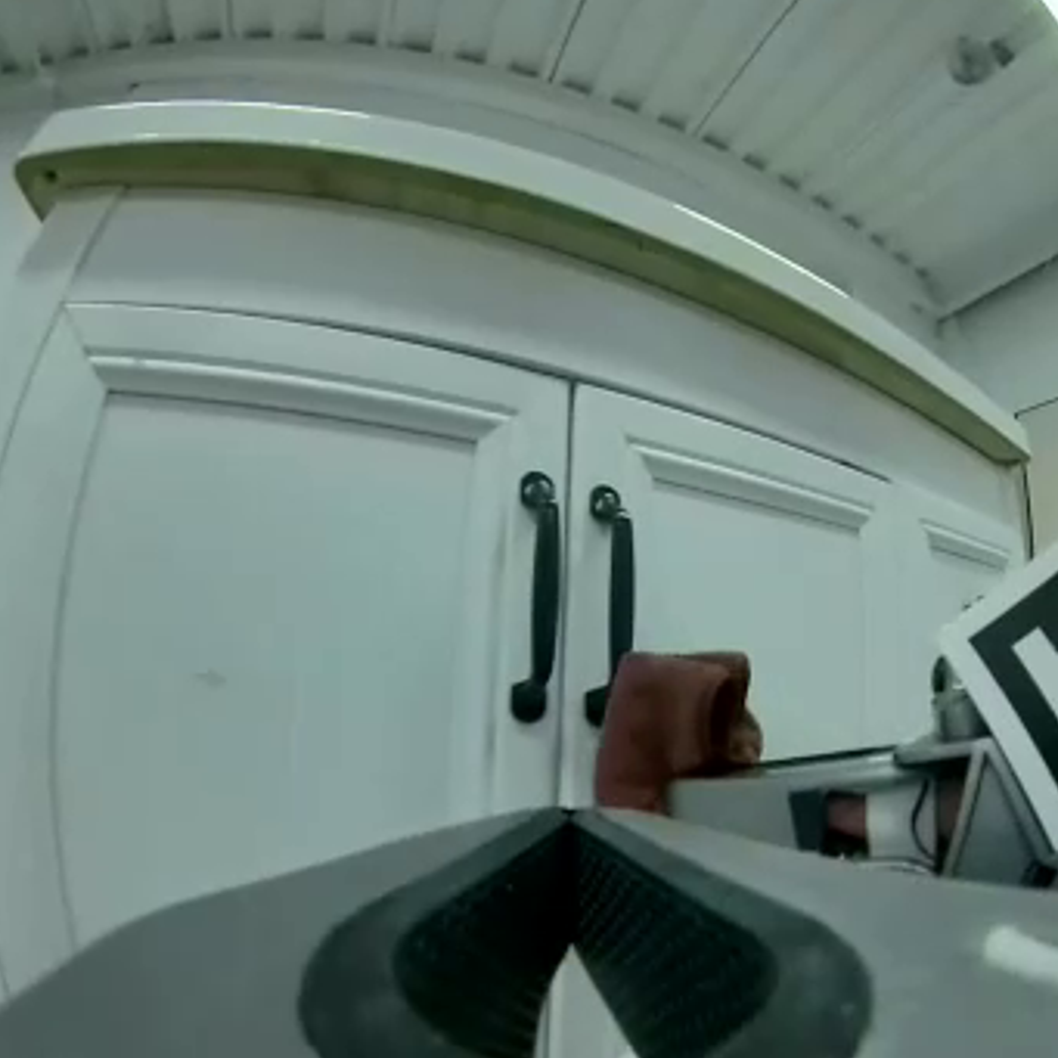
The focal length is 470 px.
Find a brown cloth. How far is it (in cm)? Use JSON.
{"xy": [674, 721], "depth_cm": 17.5}
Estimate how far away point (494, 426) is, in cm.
23.7
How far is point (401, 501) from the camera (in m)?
0.219
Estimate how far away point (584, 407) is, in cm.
25.6
